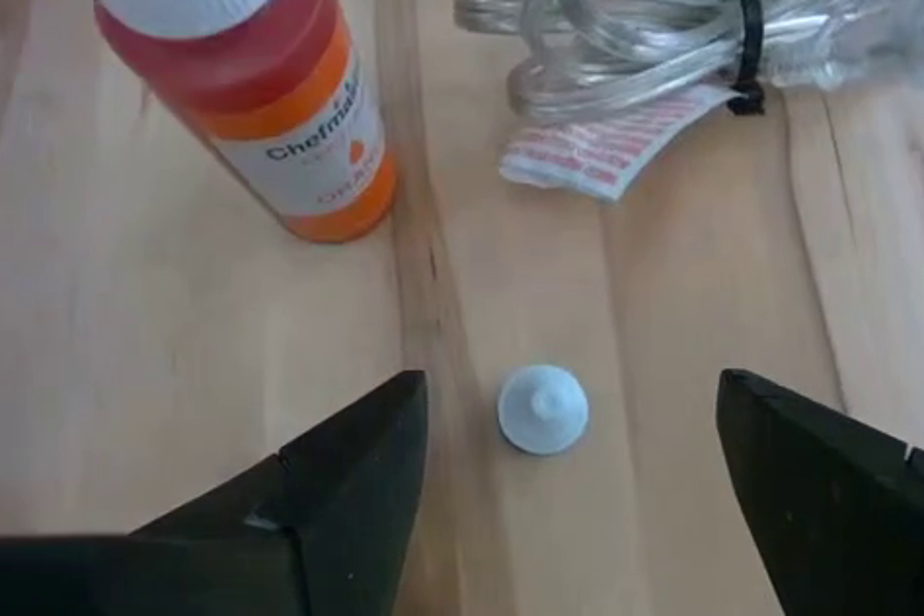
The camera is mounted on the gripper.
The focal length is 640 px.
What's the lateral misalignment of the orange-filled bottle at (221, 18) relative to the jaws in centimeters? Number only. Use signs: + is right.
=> -5.1
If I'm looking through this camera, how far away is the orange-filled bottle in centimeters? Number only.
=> 8.4
